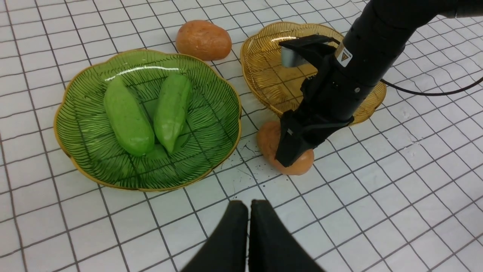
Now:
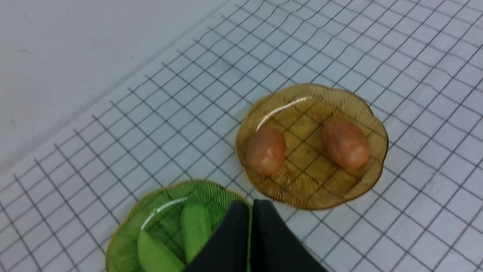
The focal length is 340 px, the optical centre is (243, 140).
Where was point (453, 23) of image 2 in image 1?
[462, 45]
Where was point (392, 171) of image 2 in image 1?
[375, 126]
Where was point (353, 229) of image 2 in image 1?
[325, 157]
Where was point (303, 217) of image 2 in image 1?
hidden
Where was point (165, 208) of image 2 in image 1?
[147, 69]
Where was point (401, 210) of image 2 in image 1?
[375, 158]
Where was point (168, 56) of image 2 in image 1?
out of view
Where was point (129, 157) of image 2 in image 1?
[126, 26]
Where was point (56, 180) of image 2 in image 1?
[41, 15]
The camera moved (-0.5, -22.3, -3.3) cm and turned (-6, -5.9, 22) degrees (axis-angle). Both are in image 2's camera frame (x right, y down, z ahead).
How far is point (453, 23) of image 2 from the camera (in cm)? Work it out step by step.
Same point in image 1: (462, 45)
Lens distortion: small
With the camera's turn undone = (462, 45) rotated by (6, 5.9, -22) degrees = (460, -96)
Disparity in y = -96 - 23 = -119 px
Pixels from centre = -96 - 140 = -236 px
Depth = (focal length * move down - pixels from centre * move ahead) / disparity = (340 * (-22.3) - (-236) * (-3.3)) / (-119) = (-7582 - 778.8) / (-119) = -8360.8 / (-119) = 70.3 cm
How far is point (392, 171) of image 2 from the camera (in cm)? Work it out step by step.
Same point in image 1: (375, 126)
Lens distortion: small
With the camera's turn undone = (375, 126) rotated by (6, 5.9, -22) degrees = (396, 31)
Disparity in y = 31 - 171 = -140 px
Pixels from centre = 31 - 140 = -109 px
Depth = (focal length * move down - pixels from centre * move ahead) / disparity = (340 * (-22.3) - (-109) * (-3.3)) / (-140) = (-7582 - 359.7) / (-140) = -7941.7 / (-140) = 56.7 cm
